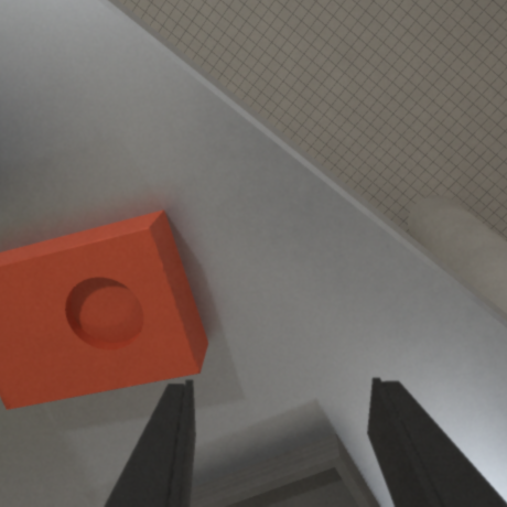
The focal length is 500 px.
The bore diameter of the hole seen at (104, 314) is 3.2 centimetres.
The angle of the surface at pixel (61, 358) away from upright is 90°.
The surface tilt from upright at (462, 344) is 90°.
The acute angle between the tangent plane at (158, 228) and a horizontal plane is 90°.
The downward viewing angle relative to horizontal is 70°.
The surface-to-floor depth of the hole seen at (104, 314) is 0.6 centimetres.
